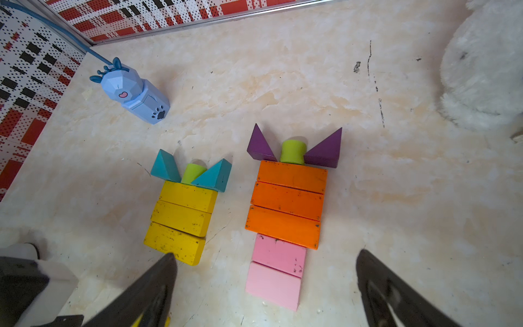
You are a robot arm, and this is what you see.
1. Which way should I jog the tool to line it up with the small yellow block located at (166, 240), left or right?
Left.
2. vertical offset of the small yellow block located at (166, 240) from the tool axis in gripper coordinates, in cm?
Down: 11.7cm.
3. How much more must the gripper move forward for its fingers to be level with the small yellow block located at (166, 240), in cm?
Roughly 11.8cm.
